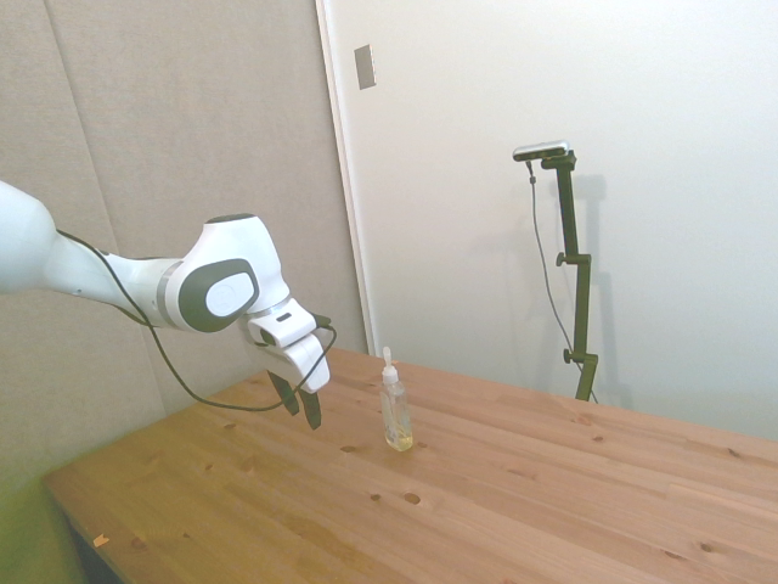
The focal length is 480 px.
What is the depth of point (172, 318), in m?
0.59
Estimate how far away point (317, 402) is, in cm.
74.4
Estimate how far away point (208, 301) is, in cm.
58.0
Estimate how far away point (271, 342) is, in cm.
65.9
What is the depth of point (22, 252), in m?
0.43
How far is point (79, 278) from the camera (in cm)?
57.1
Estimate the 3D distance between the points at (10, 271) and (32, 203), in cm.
6.6
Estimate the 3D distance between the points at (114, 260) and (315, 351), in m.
0.28
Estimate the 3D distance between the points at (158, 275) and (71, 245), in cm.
9.8
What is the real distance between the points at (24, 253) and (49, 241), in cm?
3.0
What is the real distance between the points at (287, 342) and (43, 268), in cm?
28.4
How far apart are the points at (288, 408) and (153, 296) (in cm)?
30.6
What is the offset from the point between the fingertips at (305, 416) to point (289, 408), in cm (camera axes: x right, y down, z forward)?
-2.9, -1.0, 1.7
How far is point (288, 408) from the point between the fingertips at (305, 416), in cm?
3.6
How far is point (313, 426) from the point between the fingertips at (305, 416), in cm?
4.3
